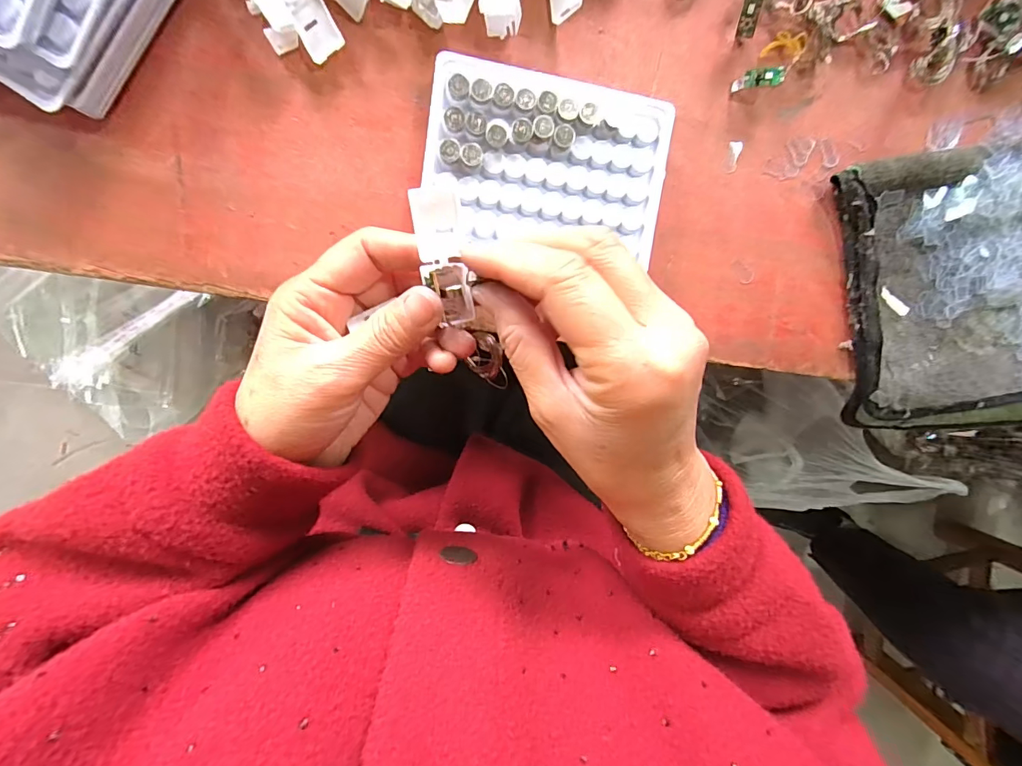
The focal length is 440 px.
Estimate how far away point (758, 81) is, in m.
0.25
